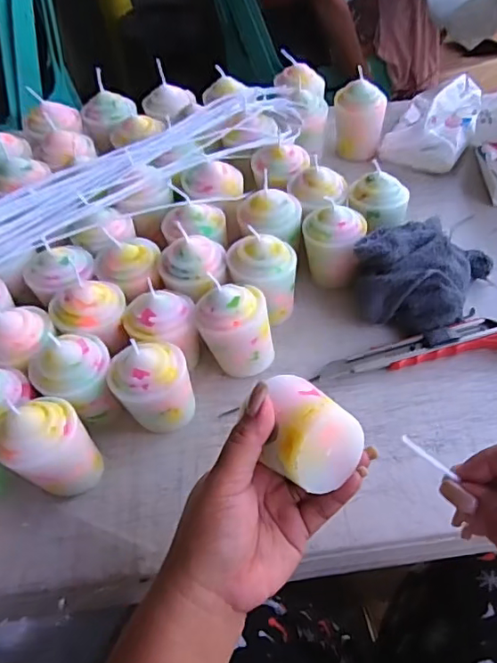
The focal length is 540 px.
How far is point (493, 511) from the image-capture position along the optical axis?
23.0 cm

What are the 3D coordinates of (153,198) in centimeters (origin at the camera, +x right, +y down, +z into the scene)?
(-8.4, -11.8, 56.6)

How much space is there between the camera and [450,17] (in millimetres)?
1099

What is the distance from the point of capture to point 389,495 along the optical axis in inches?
14.90

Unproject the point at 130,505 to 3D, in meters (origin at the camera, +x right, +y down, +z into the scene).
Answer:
(-0.087, 0.132, 0.405)

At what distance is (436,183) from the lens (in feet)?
2.091

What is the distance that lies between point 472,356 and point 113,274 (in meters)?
0.318

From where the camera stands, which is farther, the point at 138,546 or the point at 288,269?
the point at 288,269

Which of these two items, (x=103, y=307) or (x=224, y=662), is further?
(x=103, y=307)

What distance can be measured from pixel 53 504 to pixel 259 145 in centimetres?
40.3

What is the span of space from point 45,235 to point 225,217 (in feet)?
0.507

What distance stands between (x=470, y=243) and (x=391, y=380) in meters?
0.215

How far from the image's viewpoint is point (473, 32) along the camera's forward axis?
3.672 ft

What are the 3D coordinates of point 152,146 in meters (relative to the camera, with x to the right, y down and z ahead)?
(-0.084, -0.166, 0.575)

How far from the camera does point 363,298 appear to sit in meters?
0.490

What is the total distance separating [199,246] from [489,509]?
0.330m

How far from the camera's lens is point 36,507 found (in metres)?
0.412

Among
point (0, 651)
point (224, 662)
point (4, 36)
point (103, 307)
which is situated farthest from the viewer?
point (4, 36)

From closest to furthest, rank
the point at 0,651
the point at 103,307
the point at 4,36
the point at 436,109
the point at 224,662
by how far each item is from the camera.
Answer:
1. the point at 224,662
2. the point at 0,651
3. the point at 103,307
4. the point at 436,109
5. the point at 4,36

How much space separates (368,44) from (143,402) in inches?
50.77

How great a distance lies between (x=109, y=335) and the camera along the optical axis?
466 mm

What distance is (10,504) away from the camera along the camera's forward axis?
1.363 feet

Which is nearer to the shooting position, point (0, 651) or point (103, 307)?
point (0, 651)
